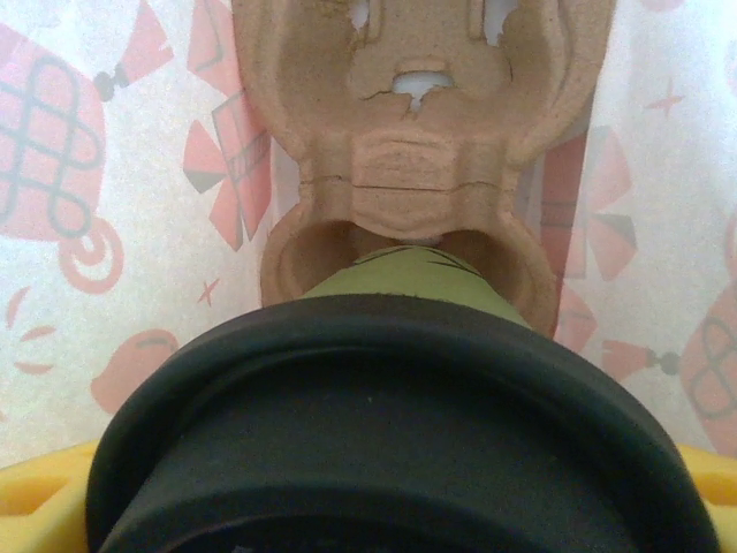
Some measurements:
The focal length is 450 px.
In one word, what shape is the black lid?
Round
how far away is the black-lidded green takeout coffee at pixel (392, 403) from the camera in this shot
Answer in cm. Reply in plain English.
Seen from the camera, the black-lidded green takeout coffee at pixel (392, 403) lies at a depth of 5.3 centimetres.
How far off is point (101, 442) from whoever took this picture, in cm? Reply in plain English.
Point (101, 442) has a depth from the camera of 6.6 centimetres.
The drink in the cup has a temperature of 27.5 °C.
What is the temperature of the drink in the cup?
The drink's temperature is 27.5 °C.
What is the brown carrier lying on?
The brown carrier is lying on a white surface printed with reddish patterns.
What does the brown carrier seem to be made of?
It seems to be made of molded paper pulp or cardboard.
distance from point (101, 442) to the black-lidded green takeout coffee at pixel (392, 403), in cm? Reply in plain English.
In the real scene, point (101, 442) and the black-lidded green takeout coffee at pixel (392, 403) are separated by 4.5 centimetres, point to point.
